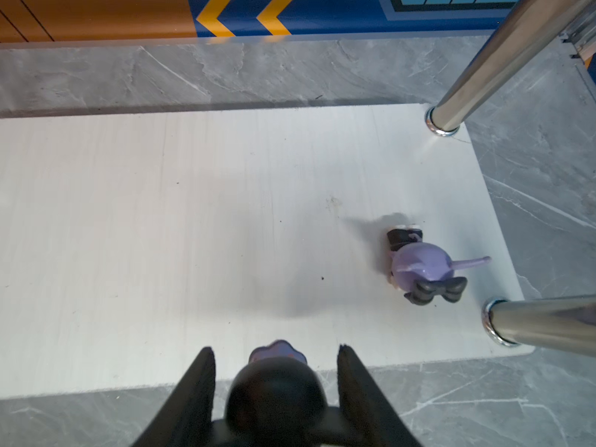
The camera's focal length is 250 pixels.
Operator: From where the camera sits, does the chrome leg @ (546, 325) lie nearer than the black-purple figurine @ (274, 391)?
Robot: no
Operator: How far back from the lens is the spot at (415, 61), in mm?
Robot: Roughly 349mm.
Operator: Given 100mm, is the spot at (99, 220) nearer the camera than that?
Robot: no
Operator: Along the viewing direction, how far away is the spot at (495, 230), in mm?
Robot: 212mm from the camera.
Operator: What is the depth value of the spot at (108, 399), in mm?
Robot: Looks like 202mm.
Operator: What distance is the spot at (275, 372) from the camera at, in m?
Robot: The depth is 0.084m.
